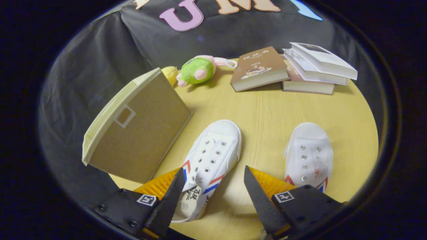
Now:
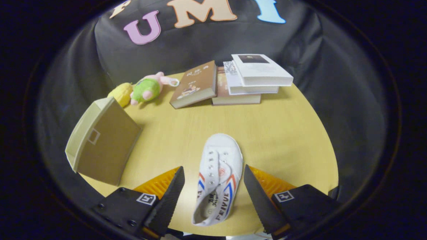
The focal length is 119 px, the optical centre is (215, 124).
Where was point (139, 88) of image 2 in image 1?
[189, 67]
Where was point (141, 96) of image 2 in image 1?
[192, 76]
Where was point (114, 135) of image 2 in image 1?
[153, 117]
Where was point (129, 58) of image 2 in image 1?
[171, 43]
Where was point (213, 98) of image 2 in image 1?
[285, 81]
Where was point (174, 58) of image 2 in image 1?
[223, 43]
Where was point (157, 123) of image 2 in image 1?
[212, 107]
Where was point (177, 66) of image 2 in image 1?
[227, 53]
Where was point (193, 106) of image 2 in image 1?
[259, 90]
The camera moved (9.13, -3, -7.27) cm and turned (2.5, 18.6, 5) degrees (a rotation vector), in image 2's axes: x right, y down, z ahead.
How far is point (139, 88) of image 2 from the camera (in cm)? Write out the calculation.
Match in image 1: (189, 67)
Lens distortion: too large to triangulate
Depth ≈ 40.3 cm
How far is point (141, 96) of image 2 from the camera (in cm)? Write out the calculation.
Match in image 1: (192, 76)
Lens distortion: too large to triangulate
Depth ≈ 41.4 cm
